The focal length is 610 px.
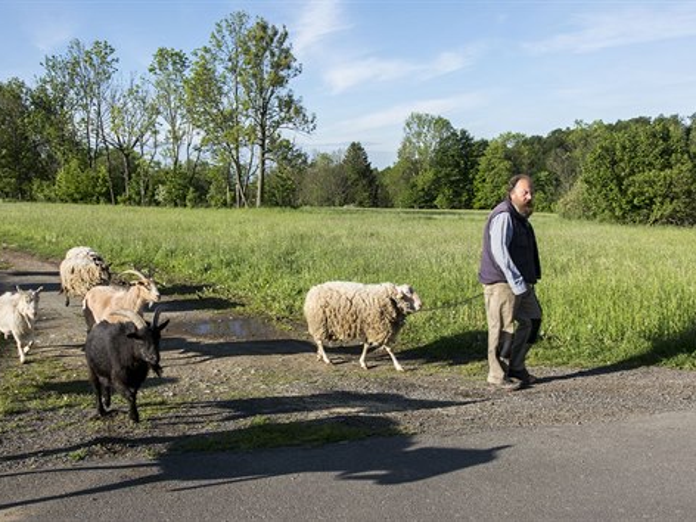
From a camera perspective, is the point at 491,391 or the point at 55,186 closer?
the point at 491,391

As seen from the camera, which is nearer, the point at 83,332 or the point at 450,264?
the point at 83,332

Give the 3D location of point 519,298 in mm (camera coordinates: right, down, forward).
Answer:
(2418, 530, 8669)

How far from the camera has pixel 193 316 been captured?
14090 millimetres

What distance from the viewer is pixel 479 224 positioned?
43.4 meters

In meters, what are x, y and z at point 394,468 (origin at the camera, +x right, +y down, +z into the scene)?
(0.43, 1.93, 5.72)

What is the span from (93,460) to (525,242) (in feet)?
20.1

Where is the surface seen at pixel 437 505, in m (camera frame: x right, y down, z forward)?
(0.73, 1.99, 5.02)

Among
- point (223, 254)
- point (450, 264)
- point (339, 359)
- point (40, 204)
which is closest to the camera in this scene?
point (339, 359)

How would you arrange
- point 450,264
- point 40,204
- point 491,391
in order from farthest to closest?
point 40,204, point 450,264, point 491,391

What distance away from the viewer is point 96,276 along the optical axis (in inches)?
549

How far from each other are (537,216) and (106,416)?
6471 cm

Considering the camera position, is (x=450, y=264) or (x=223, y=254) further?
(x=223, y=254)

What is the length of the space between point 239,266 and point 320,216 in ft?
97.4

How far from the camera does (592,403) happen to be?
7.58 meters

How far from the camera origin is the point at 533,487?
5.30 meters

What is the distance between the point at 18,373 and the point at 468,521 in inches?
292

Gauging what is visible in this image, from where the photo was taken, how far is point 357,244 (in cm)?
2504

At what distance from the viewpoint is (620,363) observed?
9.85 meters

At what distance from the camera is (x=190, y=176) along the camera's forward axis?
79.0m

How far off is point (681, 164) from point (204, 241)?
4214cm

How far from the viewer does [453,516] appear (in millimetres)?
4825

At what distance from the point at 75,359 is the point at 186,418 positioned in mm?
4032
